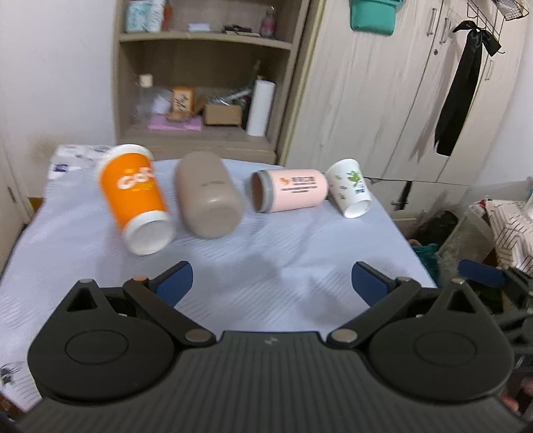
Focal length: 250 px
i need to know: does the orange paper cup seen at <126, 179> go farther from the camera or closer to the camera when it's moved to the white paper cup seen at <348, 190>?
Farther
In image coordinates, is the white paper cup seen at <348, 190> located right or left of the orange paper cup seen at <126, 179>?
Right
